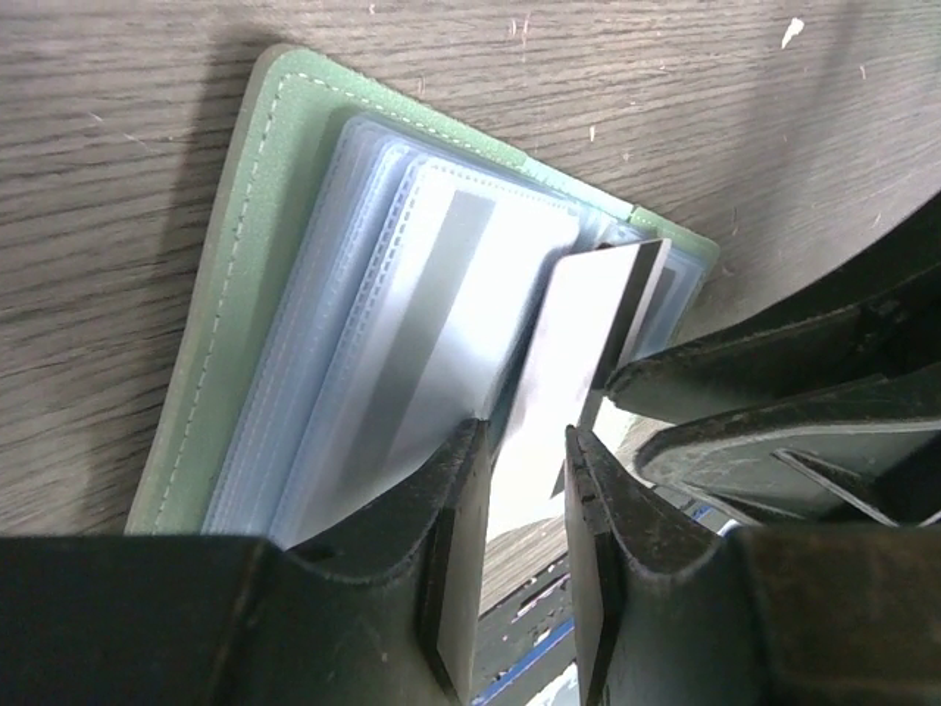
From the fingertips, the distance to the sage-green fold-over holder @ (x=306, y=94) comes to 8.7 cm.
